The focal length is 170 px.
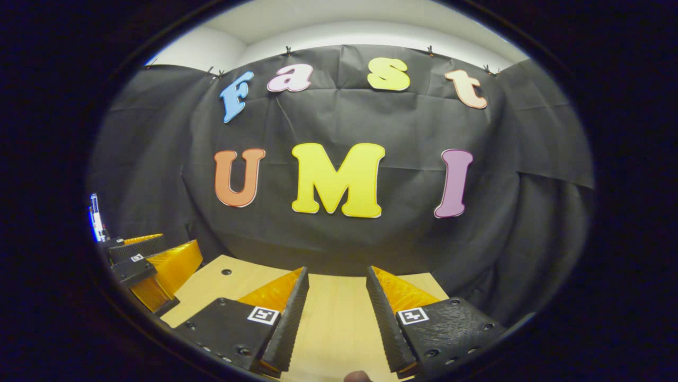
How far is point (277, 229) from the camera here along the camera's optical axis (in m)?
0.677

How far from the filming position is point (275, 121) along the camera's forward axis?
2.127 ft

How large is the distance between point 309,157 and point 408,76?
64.7cm

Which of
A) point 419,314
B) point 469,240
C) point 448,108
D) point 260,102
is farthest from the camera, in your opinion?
point 260,102

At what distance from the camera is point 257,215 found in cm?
67.9

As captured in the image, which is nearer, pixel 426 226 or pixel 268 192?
pixel 426 226

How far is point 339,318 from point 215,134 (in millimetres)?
1135

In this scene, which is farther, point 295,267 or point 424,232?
point 295,267

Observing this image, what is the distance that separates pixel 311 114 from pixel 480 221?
0.913 meters

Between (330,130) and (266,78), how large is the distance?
559 millimetres

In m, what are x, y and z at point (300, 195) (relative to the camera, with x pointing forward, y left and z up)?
(0.661, 0.157, 0.002)

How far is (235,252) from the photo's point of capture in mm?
731

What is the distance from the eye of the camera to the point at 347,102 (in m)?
0.610

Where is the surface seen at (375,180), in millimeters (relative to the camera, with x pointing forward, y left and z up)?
(616, -130, 67)

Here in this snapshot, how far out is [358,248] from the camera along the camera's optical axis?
654mm

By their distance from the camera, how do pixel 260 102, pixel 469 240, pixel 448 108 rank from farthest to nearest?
pixel 260 102 > pixel 469 240 > pixel 448 108

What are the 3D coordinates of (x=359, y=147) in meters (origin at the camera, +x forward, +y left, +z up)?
(0.616, -0.075, 0.209)

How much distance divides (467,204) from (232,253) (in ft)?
3.855

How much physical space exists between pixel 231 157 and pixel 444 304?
89.4 cm

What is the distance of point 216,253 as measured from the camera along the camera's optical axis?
749 mm

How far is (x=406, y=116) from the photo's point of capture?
1.895 ft

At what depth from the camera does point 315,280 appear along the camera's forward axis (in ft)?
2.184
